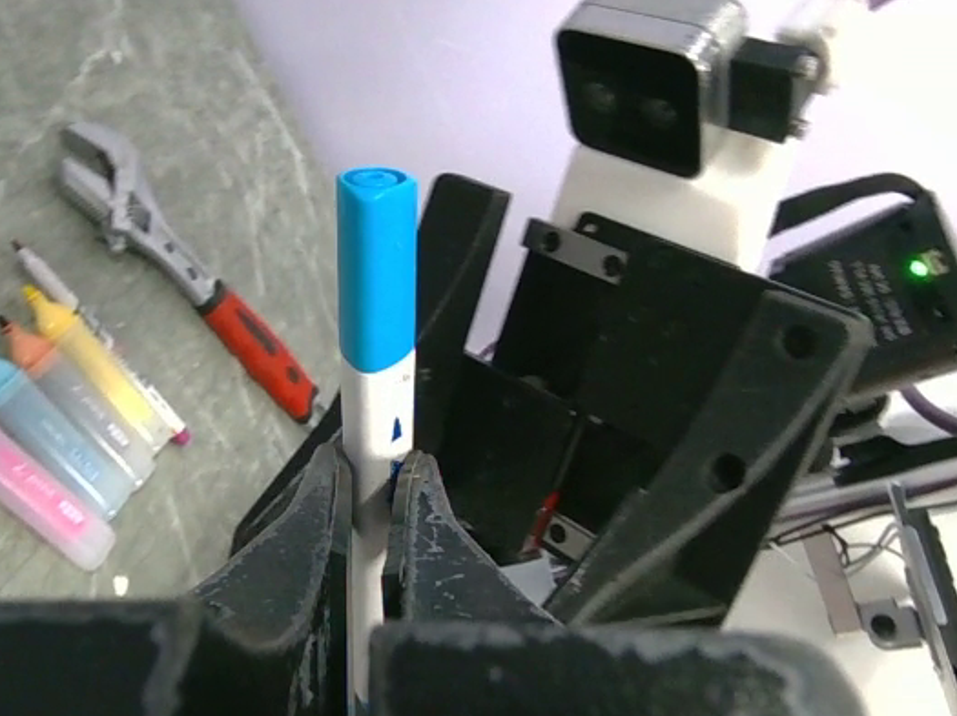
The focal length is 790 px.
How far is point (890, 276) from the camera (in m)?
0.236
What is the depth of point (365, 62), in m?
0.717
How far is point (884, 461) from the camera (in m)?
0.505
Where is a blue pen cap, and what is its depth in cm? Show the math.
Position in the image: (374, 190)
Edges: (376, 168), (376, 370)
Apparent size = 370 - 168 = 202 px
Actual size: about 3.1 cm
Depth = focal length * actual size / apparent size = 790 * 3.1 / 202 = 12.1 cm
